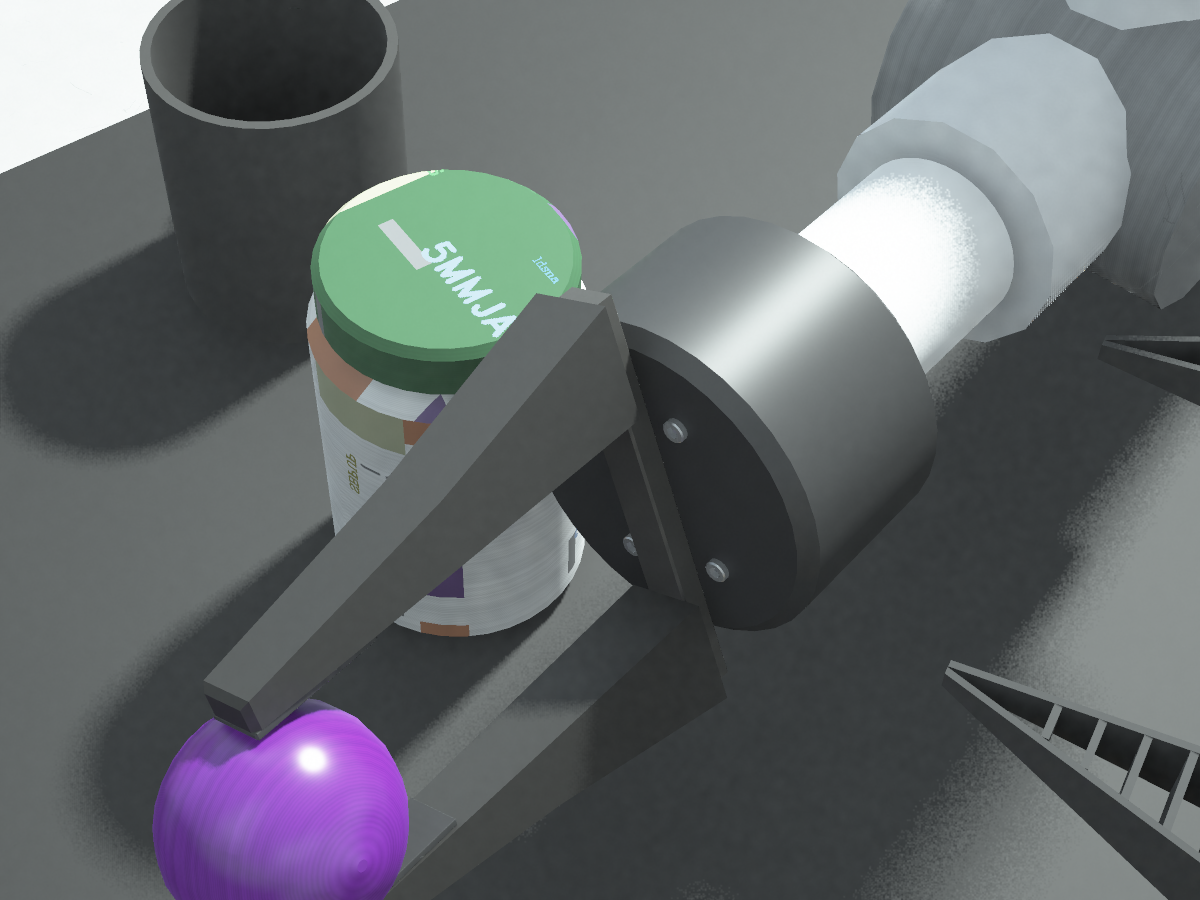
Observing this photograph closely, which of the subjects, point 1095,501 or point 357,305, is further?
point 1095,501

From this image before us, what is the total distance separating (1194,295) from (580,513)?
274mm

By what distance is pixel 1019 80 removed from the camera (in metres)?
0.418

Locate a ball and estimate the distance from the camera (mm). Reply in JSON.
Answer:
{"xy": [282, 812], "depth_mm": 295}

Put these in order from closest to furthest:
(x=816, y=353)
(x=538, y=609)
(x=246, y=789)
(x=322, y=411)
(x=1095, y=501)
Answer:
(x=246, y=789), (x=816, y=353), (x=322, y=411), (x=538, y=609), (x=1095, y=501)

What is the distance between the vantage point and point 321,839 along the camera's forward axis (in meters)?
0.296

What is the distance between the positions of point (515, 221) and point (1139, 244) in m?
0.145

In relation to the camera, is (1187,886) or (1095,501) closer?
(1187,886)

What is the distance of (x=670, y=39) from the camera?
65.6 cm

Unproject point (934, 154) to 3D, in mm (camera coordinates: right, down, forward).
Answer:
(74, -66, 413)

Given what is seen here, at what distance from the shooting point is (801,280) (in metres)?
0.358

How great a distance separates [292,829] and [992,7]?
25.8 cm

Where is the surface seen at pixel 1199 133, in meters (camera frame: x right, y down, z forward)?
(0.134, -0.071, 0.415)

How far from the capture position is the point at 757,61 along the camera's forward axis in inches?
25.56

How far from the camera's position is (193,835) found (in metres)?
0.297

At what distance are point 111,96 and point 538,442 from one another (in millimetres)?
1458

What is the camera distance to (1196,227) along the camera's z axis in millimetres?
440

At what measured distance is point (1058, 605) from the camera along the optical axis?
1.655 ft
